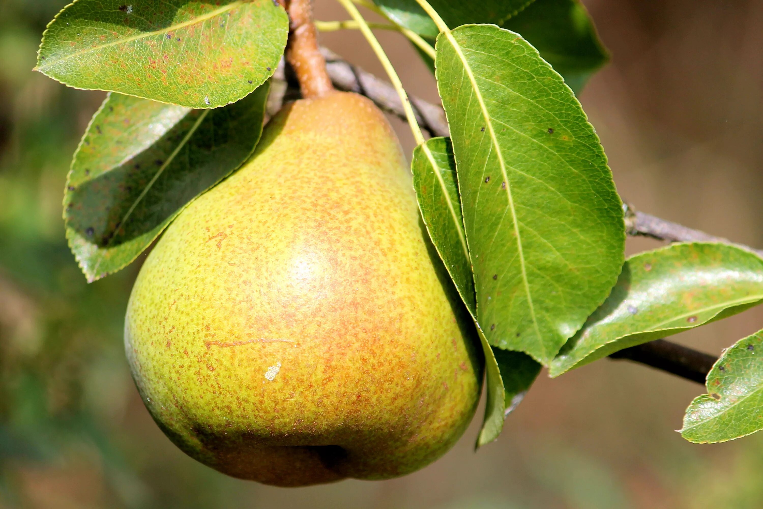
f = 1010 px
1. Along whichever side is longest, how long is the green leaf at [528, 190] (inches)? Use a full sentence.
The length of the green leaf at [528, 190] is about 2.7 inches.
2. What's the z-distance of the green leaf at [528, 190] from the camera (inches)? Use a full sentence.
Seen from the camera, the green leaf at [528, 190] lies at a depth of 8.4 inches.
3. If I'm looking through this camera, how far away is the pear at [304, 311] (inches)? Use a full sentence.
The pear at [304, 311] lies at roughly 8.1 inches from the camera.
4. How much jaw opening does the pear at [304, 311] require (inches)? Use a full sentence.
The span of the pear at [304, 311] from edge to edge is 3.2 inches.
